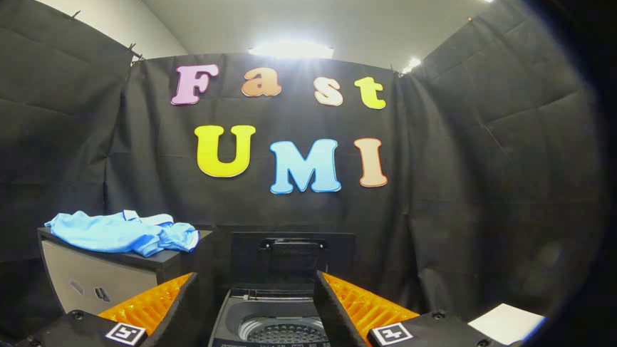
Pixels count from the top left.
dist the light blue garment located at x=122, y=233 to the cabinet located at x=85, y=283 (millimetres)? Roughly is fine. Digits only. 183
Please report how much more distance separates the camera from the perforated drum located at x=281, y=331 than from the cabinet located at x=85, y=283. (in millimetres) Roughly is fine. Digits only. 281
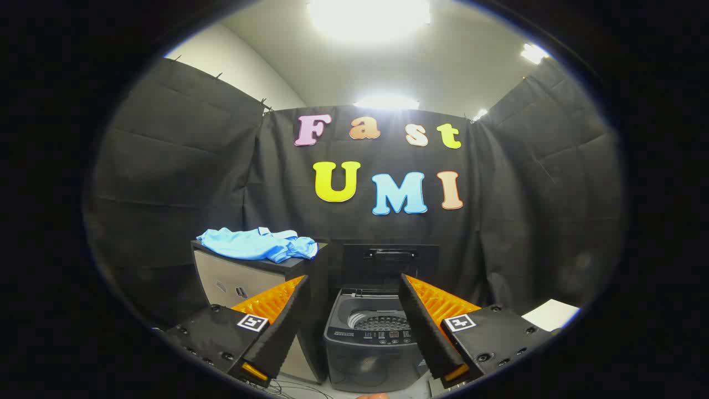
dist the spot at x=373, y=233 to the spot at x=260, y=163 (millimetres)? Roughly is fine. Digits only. 1020
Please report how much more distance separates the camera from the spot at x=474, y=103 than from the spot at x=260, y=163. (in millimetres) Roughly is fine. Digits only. 729
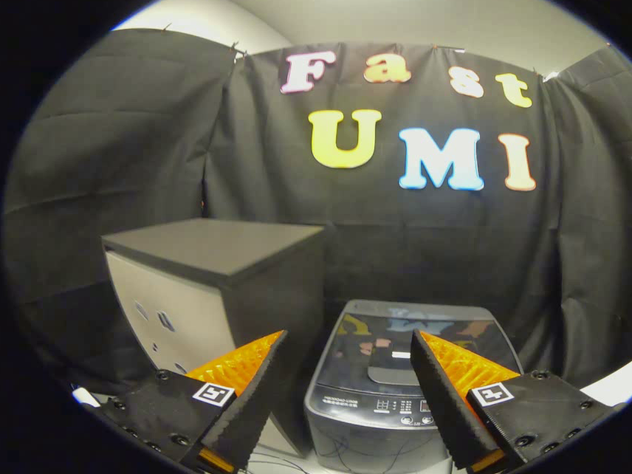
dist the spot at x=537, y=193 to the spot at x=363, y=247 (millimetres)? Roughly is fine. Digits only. 562
